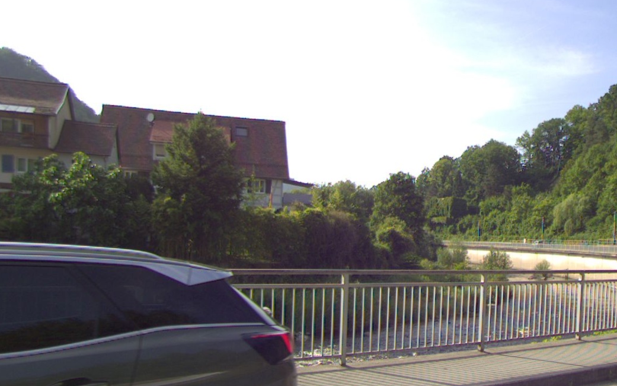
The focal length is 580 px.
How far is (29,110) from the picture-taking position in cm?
4632

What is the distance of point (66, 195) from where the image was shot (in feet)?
135

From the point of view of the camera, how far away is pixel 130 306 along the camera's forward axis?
2838 millimetres

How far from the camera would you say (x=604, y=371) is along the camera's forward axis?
7516mm

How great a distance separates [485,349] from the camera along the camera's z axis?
8.40 m

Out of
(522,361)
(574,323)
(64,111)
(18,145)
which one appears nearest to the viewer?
(522,361)

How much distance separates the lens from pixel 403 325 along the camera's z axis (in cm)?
333

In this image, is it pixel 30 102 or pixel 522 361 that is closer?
pixel 522 361

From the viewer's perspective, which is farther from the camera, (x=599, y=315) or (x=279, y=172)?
(x=279, y=172)

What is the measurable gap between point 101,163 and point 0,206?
26.9 feet

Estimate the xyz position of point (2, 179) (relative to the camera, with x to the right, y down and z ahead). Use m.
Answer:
(-21.82, -0.67, 47.22)

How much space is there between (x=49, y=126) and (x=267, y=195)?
784 inches

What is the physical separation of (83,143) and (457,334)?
44.7 meters

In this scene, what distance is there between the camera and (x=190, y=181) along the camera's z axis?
140 feet

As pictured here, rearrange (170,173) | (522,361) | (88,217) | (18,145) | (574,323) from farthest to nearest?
(18,145)
(170,173)
(88,217)
(574,323)
(522,361)

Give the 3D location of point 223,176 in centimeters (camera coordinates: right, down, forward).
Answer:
(-580, -98, 4331)

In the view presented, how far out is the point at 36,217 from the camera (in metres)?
41.6

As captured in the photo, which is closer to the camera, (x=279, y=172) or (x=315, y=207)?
(x=315, y=207)

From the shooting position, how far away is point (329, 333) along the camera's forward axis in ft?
10.5

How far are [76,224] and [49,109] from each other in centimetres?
819

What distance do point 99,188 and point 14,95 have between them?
42.4 feet

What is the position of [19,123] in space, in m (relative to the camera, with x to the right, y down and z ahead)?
(-20.77, -4.69, 47.82)

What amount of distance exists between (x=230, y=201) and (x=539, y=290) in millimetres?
37433
